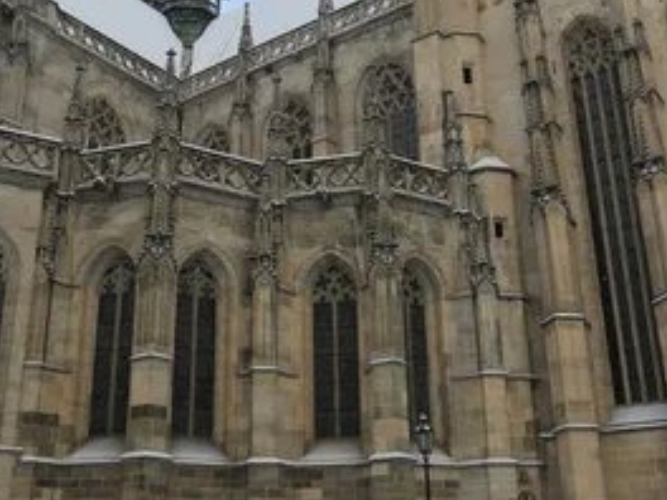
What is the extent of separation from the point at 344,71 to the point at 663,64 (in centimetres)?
1024

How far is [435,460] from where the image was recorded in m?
18.0

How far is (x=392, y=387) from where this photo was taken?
17490 mm

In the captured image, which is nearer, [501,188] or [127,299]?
[127,299]

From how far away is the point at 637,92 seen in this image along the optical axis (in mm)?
20511

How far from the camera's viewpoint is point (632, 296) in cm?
2038

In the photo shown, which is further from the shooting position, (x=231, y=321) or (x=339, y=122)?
(x=339, y=122)

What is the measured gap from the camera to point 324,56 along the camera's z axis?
2736 centimetres

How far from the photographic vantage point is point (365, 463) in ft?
57.1

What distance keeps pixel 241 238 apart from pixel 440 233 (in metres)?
4.93

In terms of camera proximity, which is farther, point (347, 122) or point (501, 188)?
point (347, 122)

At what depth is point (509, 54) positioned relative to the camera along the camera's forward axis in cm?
2361

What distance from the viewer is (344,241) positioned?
19.3 metres

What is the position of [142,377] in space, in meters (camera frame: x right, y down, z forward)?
(-3.83, 2.55, 16.46)

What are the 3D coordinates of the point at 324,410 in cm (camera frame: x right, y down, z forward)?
(-20, 359, 1851)

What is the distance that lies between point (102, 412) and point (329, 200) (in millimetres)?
7011

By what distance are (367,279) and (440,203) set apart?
10.8 feet

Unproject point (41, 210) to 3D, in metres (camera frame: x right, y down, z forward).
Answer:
(-6.51, -0.88, 18.14)

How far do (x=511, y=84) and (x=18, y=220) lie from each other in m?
13.7

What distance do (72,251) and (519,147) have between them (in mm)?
12141

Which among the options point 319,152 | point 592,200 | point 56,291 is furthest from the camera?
point 319,152

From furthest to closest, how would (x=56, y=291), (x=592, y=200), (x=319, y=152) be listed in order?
(x=319, y=152)
(x=592, y=200)
(x=56, y=291)

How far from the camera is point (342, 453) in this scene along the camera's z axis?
17.8 m
